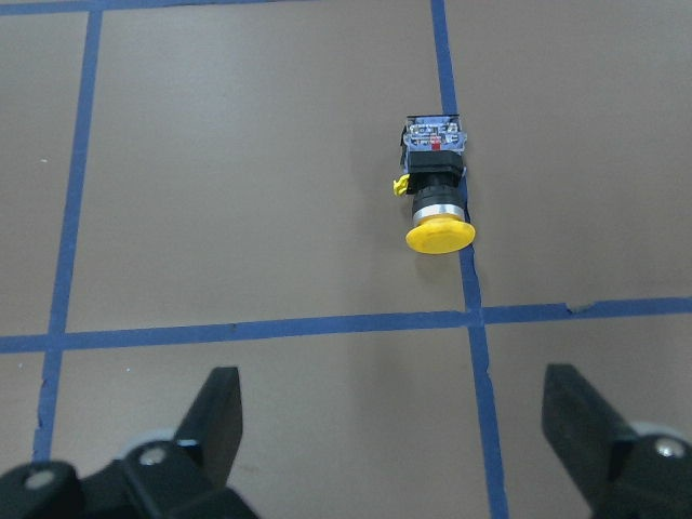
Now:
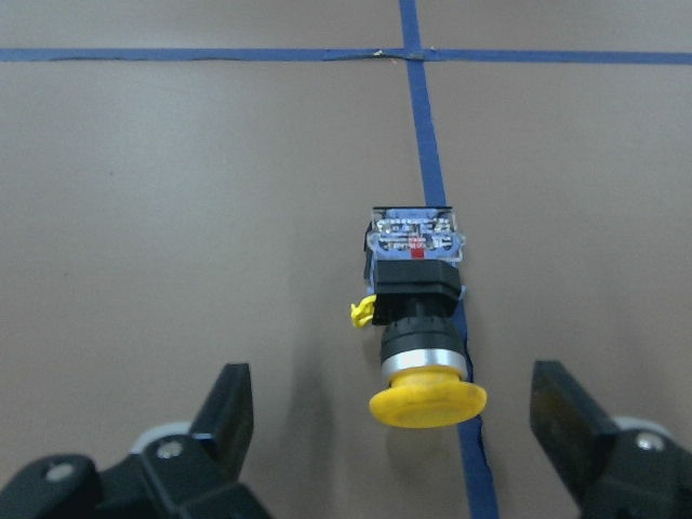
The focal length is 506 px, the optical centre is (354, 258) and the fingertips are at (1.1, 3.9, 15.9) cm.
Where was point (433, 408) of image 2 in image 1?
[443, 237]
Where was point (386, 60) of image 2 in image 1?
out of view
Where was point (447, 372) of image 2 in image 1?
[452, 217]
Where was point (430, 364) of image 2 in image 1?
[442, 213]
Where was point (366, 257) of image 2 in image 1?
[402, 150]
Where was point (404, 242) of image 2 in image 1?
[427, 139]
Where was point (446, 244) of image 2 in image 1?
[454, 140]
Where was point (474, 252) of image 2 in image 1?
[474, 144]
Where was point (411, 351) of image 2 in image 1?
[431, 206]
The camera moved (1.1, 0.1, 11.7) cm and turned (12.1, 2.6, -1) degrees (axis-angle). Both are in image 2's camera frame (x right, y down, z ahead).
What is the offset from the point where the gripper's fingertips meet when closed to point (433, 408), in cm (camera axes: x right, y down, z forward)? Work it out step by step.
Same point in image 1: (443, 237)
Lens distortion: small
With the camera's turn undone = (443, 237) rotated by (-12.1, -2.6, 1) degrees = (420, 346)
Shift in y = 346 − 408 = -62 px
Pixels from centre = 346 − 258 = 88 px
Depth = (focal length × move down − pixels from centre × move ahead) ÷ shift = (506 × 0.1 − 88 × 11.7) ÷ (-62) = (50.6 − 1029.6) ÷ (-62) = -979 ÷ (-62) = 15.8 cm
Right of the camera = (x − centre x) × depth ÷ focal length = (433 − 354) × 15.8 ÷ 506 = 2.5 cm
Down from the camera = (y − centre y) × depth ÷ focal length = (408 − 258) × 15.8 ÷ 506 = 4.7 cm
Offset = (right, down, depth) − fingertips = (2.5, 4.7, 15.8) − (1.1, 3.9, 15.9) = (1.4, 0.8, -0.1) cm
If I closed now, would that point be between the fingertips? yes
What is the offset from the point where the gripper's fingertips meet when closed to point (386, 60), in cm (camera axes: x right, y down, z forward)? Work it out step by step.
Same point in image 1: out of view, so can't triangulate
Estimated depth ≈ 28.0 cm
Right of the camera = (x − centre x) × depth ÷ focal length = (386 − 354) × 28.0 ÷ 506 = 1.8 cm
Down from the camera = (y − centre y) × depth ÷ focal length = (60 − 258) × 28.0 ÷ 506 = -11.0 cm
Offset = (right, down, depth) − fingertips = (1.8, -11.0, 28.0) − (1.1, 3.9, 15.9) = (0.7, -14.9, 12.1) cm
If I closed now, would that point be between the fingertips? no
